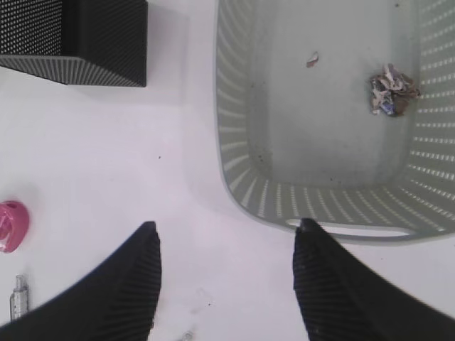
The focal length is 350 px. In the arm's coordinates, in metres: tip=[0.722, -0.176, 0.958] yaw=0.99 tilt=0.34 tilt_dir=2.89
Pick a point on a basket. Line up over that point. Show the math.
Basket: pixel (234, 177)
Where the gripper would land: (239, 183)
Offset right in the picture ≈ -0.002 m
Offset up in the picture ≈ 0.002 m
Picture right, in the arm's axes = (cos(yaw), sin(yaw)) = (cos(0.99), sin(0.99)) = (0.549, 0.836)
Picture up, in the arm's axes = (-sin(yaw), cos(yaw)) = (-0.836, 0.549)
Move = offset right × picture right + offset up × picture up = -0.002 × (0.549, 0.836) + 0.002 × (-0.836, 0.549) = (-0.003, -0.001) m
Goal = tip + move = (0.722, -0.176) + (-0.003, -0.001) = (0.719, -0.177) m
Distance to move = √((-0.003)² + (-0.001)²) = 0.003 m
Already lined up (within 0.02 m)? 0.003 < 0.02, so yes
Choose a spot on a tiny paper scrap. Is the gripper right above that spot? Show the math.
Tiny paper scrap: pixel (313, 60)
Where the gripper would land: (239, 183)
Offset right in the picture ≈ 0.054 m
Offset up in the picture ≈ 0.085 m
Picture right, in the arm's axes = (cos(yaw), sin(yaw)) = (cos(0.99), sin(0.99)) = (0.549, 0.836)
Picture up, in the arm's axes = (-sin(yaw), cos(yaw)) = (-0.836, 0.549)
Move = offset right × picture right + offset up × picture up = 0.054 × (0.549, 0.836) + 0.085 × (-0.836, 0.549) = (-0.041, 0.092) m
Goal = tip + move = (0.722, -0.176) + (-0.041, 0.092) = (0.681, -0.084) m
Distance to move = √((-0.041)² + 0.092²) = 0.101 m
Lined up (within 0.02 m)? 0.101 ≥ 0.02, so no
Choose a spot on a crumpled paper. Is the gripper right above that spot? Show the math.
Crumpled paper: pixel (389, 91)
Where the gripper would land: (239, 183)
Offset right in the picture ≈ 0.105 m
Offset up in the picture ≈ 0.057 m
Picture right, in the arm's axes = (cos(yaw), sin(yaw)) = (cos(0.99), sin(0.99)) = (0.549, 0.836)
Picture up, in the arm's axes = (-sin(yaw), cos(yaw)) = (-0.836, 0.549)
Move = offset right × picture right + offset up × picture up = 0.105 × (0.549, 0.836) + 0.057 × (-0.836, 0.549) = (0.010, 0.119) m
Goal = tip + move = (0.722, -0.176) + (0.010, 0.119) = (0.732, -0.057) m
Distance to move = √(0.010² + 0.119²) = 0.119 m
Lined up (within 0.02 m)? 0.119 ≥ 0.02, so no
